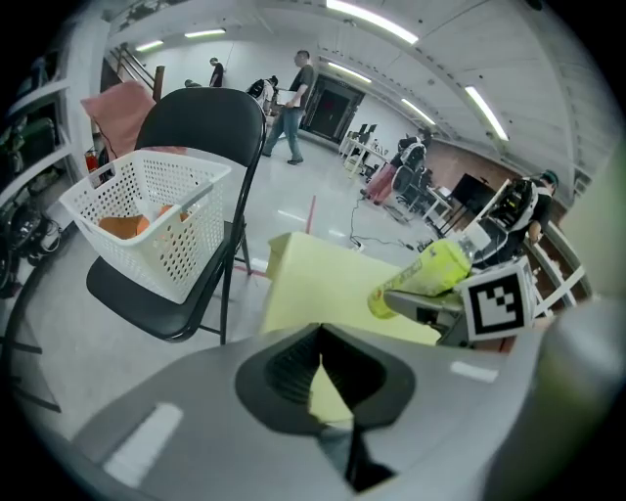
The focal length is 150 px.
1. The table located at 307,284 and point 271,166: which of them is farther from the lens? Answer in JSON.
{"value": "point 271,166"}
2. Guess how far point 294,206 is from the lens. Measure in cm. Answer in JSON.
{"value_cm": 141.1}
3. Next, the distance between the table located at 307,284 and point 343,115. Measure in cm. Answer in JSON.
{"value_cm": 626.3}
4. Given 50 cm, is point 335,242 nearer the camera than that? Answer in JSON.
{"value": false}
